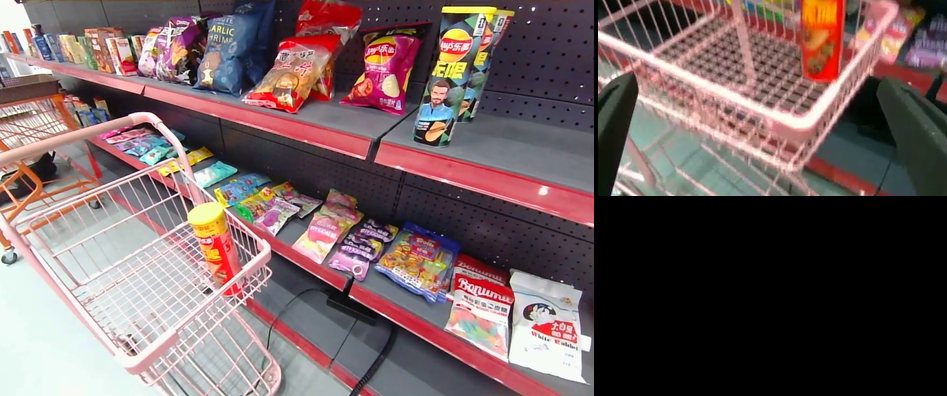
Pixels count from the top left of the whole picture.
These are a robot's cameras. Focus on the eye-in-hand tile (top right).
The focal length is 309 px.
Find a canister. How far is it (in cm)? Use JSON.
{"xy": [822, 8], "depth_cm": 44.1}
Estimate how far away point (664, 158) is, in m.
1.112
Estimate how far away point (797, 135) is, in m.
0.324
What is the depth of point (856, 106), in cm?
107.2
